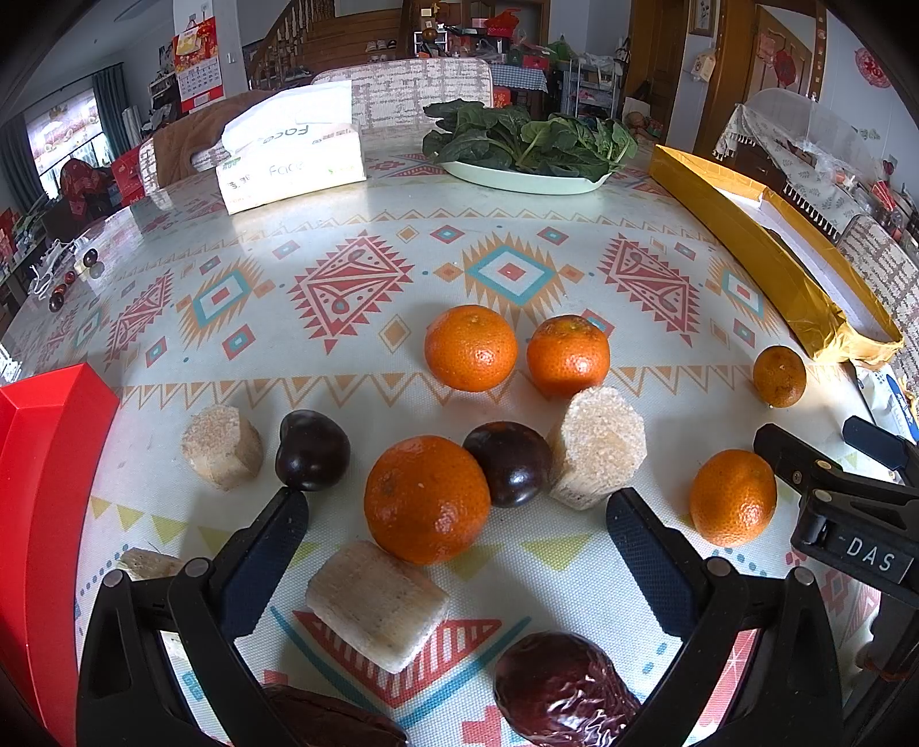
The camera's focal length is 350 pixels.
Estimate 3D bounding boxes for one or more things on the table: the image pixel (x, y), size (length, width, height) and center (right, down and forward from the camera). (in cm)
- sugarcane piece: [598, 445]; [3.4, 2.9, 2.7]; [4.3, 2.7, 10.8] cm
- dark brown chestnut: [313, 453]; [2.4, 2.2, 2.2]; [-4.6, 2.9, 10.9] cm
- sugarcane piece: [223, 447]; [3.1, 2.7, 1.9]; [-8.8, 2.9, 11.1] cm

